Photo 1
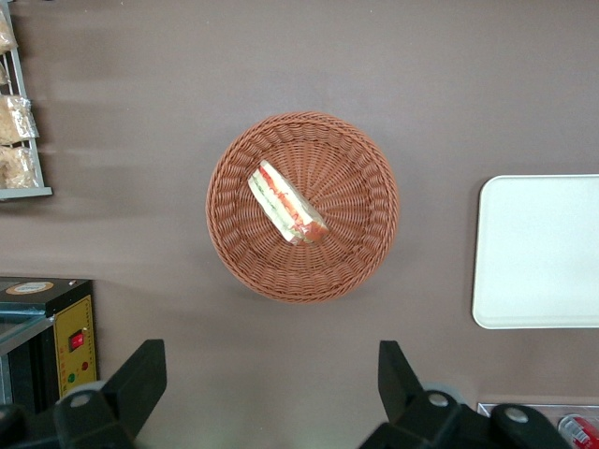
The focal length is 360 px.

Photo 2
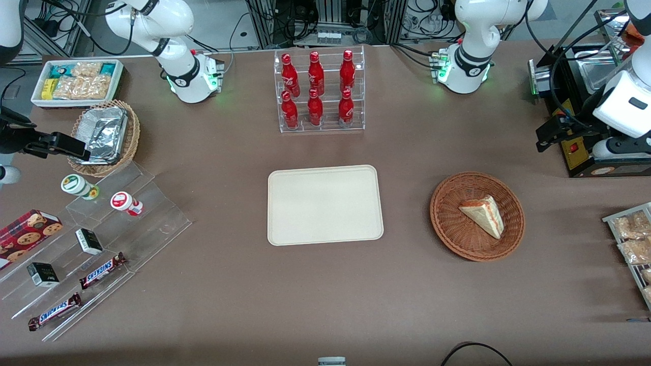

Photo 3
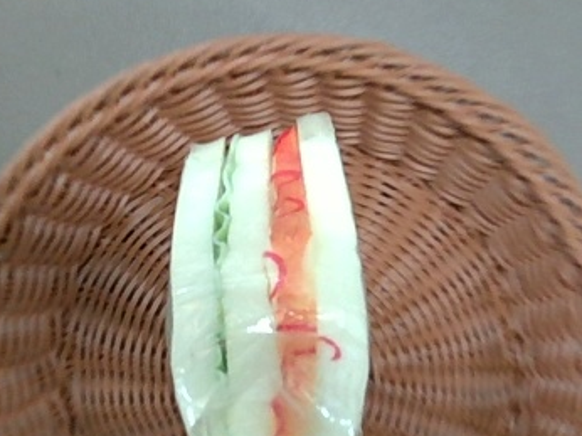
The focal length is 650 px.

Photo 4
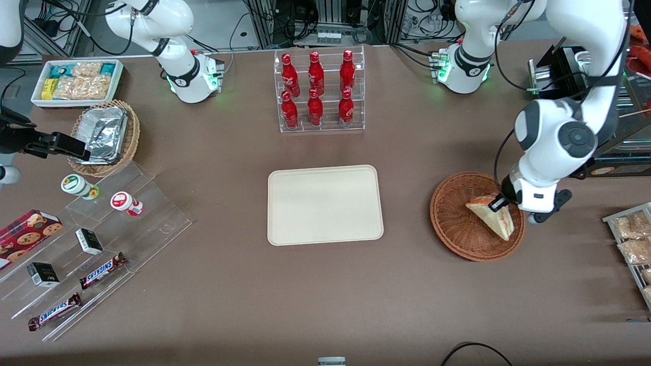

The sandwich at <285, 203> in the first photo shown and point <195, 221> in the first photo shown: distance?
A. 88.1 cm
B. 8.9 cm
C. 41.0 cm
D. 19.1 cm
D. 19.1 cm
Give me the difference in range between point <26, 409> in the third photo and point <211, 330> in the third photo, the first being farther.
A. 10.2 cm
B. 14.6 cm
B. 14.6 cm
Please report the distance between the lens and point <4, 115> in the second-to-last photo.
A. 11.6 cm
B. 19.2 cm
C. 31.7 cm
C. 31.7 cm
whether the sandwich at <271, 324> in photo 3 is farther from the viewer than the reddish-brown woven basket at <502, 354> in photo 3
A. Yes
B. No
B. No
